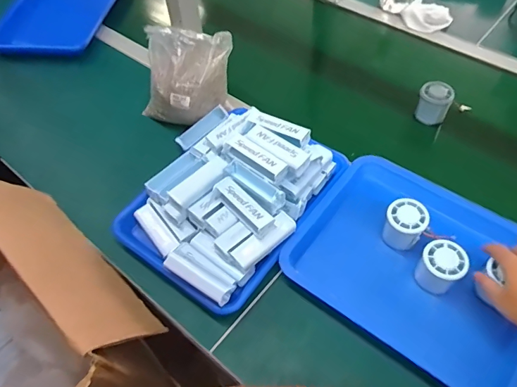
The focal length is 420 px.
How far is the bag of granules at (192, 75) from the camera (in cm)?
75.8
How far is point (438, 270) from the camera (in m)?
0.558
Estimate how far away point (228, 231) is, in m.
0.607
